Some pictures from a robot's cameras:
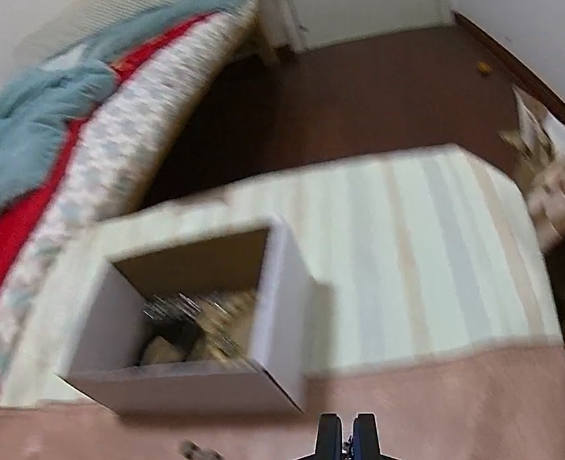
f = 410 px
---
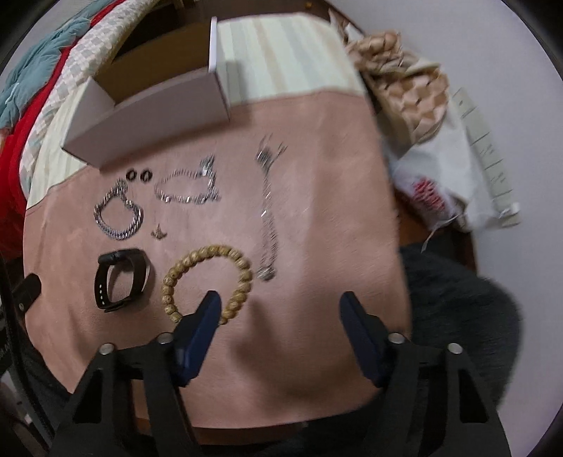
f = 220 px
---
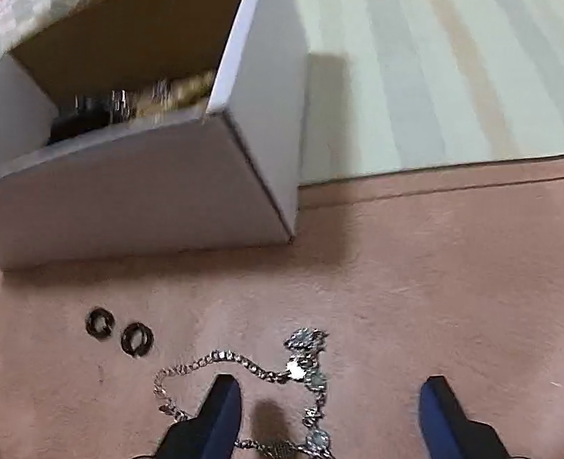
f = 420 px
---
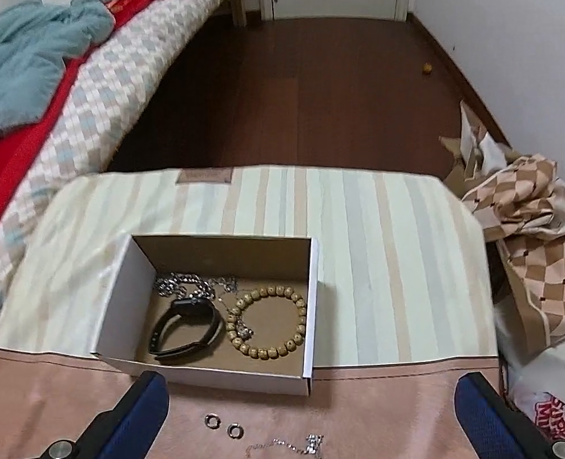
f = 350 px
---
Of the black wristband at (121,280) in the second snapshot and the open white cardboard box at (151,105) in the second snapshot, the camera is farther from the black wristband.
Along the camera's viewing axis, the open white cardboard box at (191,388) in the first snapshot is 9.7 inches out.
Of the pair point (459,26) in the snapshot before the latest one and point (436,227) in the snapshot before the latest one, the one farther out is point (459,26) in the snapshot before the latest one.
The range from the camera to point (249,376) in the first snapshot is 8.7 inches.
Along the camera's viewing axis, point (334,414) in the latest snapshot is 10.4 inches out.
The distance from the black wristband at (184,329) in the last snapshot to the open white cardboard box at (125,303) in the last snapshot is 2.5 inches.
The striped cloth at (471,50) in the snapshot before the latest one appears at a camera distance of 7.3 inches.
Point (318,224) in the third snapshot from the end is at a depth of 6.7 inches.
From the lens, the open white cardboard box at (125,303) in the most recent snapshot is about 11.7 inches away.
